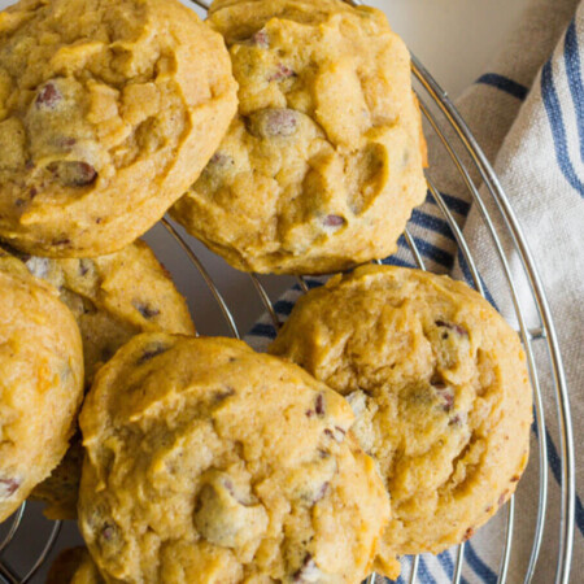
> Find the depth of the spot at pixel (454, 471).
approximately 24.6 centimetres
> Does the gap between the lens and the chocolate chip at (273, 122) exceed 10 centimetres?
yes
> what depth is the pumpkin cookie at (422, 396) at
approximately 24.5 centimetres
